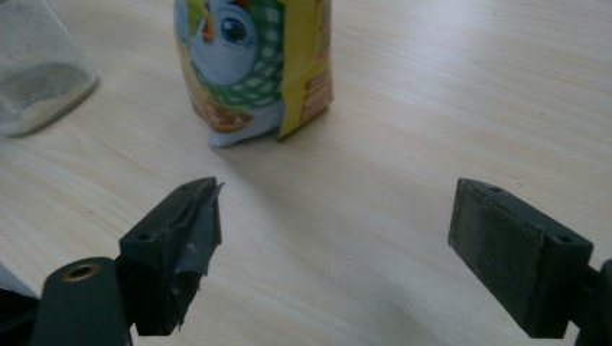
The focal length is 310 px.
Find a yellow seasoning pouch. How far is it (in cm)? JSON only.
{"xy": [253, 42], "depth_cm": 11.5}
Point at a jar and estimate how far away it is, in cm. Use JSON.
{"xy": [48, 74], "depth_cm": 18.6}
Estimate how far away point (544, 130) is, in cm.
17.6
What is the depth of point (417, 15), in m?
0.242
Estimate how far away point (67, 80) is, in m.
0.196
